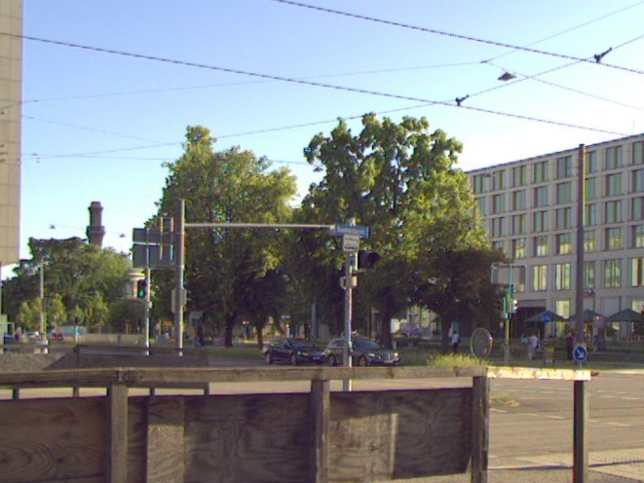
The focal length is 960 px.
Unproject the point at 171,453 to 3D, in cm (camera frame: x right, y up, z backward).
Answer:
(-94, -127, -589)

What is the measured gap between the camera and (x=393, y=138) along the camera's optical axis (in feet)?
218

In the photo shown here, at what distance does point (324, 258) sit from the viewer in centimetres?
6991

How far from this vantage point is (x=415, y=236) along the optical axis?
5858cm

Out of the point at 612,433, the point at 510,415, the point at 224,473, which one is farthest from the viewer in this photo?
the point at 510,415

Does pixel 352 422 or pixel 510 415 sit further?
pixel 510 415

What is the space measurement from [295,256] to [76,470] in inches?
2582

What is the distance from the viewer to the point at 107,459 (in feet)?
18.4

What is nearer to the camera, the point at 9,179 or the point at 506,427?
the point at 506,427

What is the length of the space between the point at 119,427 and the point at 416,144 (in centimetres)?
6283

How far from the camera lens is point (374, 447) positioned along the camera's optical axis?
668 centimetres

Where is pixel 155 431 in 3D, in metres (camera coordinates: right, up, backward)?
(-1.02, -1.13, -5.81)

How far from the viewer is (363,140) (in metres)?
69.5

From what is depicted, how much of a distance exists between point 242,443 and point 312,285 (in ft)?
215

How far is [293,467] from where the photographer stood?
252 inches

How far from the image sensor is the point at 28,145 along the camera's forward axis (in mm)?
38051

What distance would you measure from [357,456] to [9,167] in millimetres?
35358

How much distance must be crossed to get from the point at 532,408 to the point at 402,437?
1121 cm

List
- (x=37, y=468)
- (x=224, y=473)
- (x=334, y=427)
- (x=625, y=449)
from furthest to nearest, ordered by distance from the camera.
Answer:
(x=625, y=449), (x=334, y=427), (x=224, y=473), (x=37, y=468)

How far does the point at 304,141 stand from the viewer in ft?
225

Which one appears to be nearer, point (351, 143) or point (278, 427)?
point (278, 427)

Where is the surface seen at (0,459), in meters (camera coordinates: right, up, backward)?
(-1.83, -1.19, -5.34)

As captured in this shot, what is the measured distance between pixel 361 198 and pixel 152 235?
33.7m
